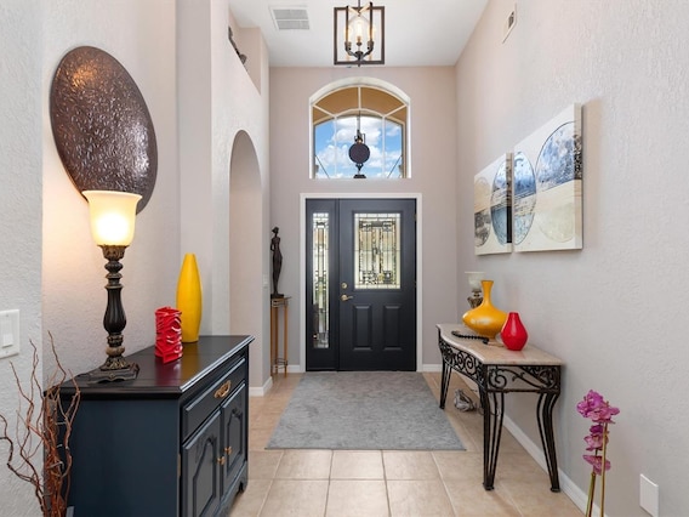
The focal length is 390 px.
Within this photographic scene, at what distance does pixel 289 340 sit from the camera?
15.9ft

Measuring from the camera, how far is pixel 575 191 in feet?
6.79

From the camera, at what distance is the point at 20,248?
43.6 inches

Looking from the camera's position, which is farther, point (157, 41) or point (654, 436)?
point (157, 41)

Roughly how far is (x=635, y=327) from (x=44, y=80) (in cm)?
259

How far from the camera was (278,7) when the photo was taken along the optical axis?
3697 millimetres

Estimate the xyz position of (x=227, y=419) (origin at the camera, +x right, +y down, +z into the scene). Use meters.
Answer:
(-0.59, 0.82, 2.01)

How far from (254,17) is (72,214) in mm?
3126

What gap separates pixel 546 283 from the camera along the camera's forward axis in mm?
2490

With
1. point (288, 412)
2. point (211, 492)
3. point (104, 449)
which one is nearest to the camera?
point (104, 449)

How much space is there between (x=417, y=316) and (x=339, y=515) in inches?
117

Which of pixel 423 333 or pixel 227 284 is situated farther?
pixel 423 333

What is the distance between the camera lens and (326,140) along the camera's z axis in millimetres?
5061

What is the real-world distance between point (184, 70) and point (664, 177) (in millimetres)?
2729

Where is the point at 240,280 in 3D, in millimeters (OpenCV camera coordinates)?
(-1073, 232, 4087)

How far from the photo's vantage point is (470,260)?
4220mm

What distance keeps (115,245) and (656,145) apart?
7.16 feet

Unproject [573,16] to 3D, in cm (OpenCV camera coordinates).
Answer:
(129, -136, 215)

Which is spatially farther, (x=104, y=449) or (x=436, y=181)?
(x=436, y=181)

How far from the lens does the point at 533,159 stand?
2570 mm

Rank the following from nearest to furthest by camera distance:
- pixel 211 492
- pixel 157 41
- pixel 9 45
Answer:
pixel 9 45
pixel 211 492
pixel 157 41

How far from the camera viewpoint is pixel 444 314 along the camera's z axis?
4.78 metres

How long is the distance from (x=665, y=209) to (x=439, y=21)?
10.7ft
